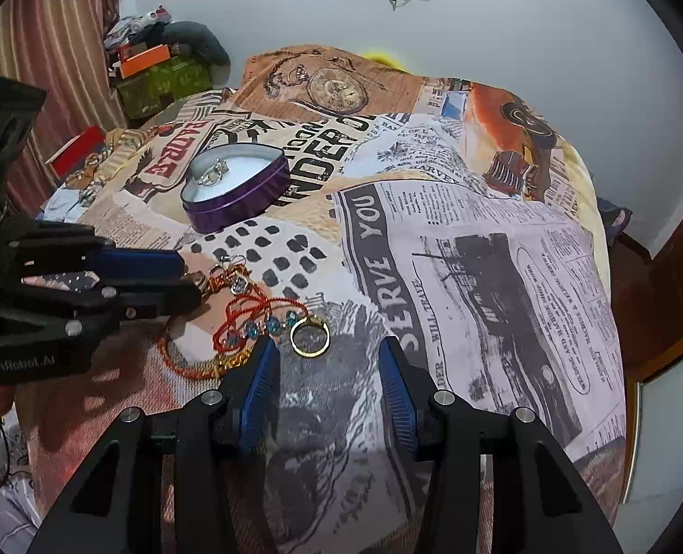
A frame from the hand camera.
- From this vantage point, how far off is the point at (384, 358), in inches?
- About 4.4 in
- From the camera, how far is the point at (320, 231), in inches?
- About 6.8 in
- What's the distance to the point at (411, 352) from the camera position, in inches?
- About 5.1 in
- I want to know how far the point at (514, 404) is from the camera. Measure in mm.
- About 123 mm
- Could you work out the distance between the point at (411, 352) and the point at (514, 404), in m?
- About 0.072 m
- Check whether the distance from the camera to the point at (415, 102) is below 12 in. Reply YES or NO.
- NO
